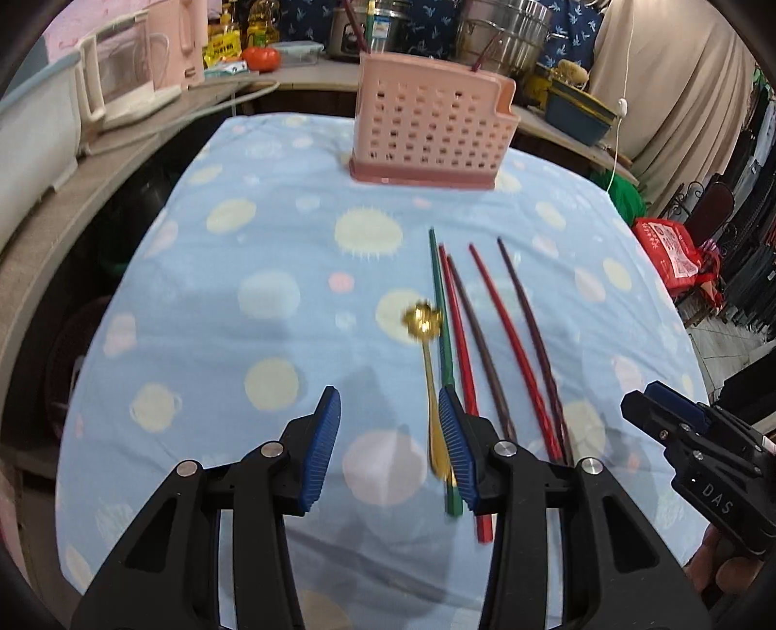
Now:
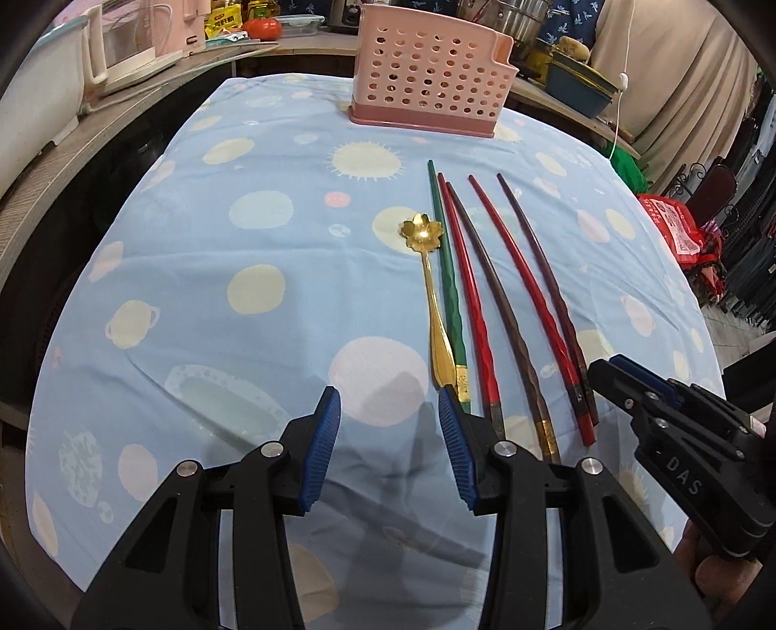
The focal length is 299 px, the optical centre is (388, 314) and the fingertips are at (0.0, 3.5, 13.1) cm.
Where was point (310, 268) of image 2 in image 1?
[320, 363]
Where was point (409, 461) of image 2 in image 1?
[410, 532]
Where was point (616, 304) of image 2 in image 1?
[606, 368]
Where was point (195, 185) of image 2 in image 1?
[200, 257]
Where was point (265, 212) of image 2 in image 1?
[273, 298]
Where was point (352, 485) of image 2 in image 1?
[365, 552]
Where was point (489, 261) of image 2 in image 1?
[485, 345]
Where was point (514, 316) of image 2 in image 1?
[505, 401]
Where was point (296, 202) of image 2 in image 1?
[301, 286]
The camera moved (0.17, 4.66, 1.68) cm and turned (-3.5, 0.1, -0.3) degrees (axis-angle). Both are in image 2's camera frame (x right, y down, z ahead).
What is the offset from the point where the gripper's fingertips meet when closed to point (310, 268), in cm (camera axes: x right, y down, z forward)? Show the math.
Match in image 1: (320, 363)
Lens distortion: small
Corrected for the turn = (320, 363) rotated by (3.5, -0.1, 0.3) degrees = (320, 344)
Parallax in y = 344 - 268 = 76 px
Pixels from centre = 344 - 314 = 30 px
Depth = (focal length × move down - pixels from centre × move ahead) / parallax = (299 × 4.66 - 30 × 1.68) / 76 = (1393.34 - 50.4) / 76 = 1342.94 / 76 = 17.7 cm
Right of the camera = (x - centre x) × depth / focal length = (310 - 388) × 17.7 / 299 = -4.6 cm
Down from the camera = (y - centre y) × depth / focal length = (268 - 314) × 17.7 / 299 = -2.7 cm
Offset = (right, down, depth) - fingertips = (-4.6, -2.7, 17.7) - (0.0, 3.5, 13.1) = (-4.6, -6.2, 4.6) cm
Is that point where the fingertips would close? no
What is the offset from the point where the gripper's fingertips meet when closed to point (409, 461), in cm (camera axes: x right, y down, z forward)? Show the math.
Match in image 1: (410, 532)
Lens distortion: too large to triangulate
Depth by eye ≈ 12.5 cm
Right of the camera ≈ 0.9 cm
Down from the camera ≈ 6.7 cm
Offset = (right, down, depth) - fingertips = (0.9, 6.7, 12.5) - (0.0, 3.5, 13.1) = (0.9, 3.2, -0.6) cm
Is that point where the fingertips would close? no
